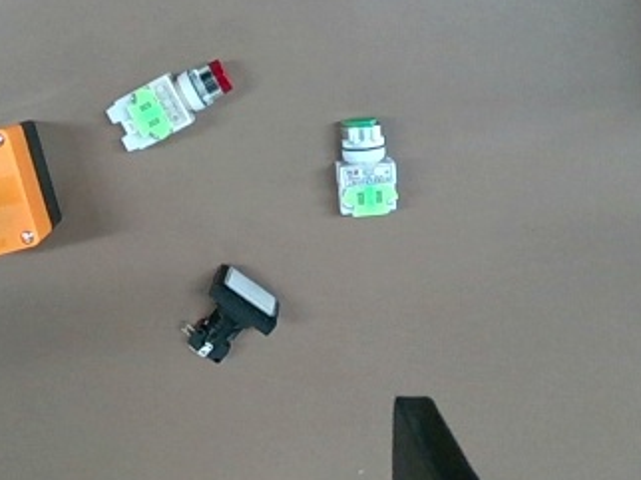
how far is the switches @ (243, 299) off the gripper centerline, left or right in cm? Right 2.6 cm.
What's the depth to the switches @ (243, 299) in cm? 52.2 cm.
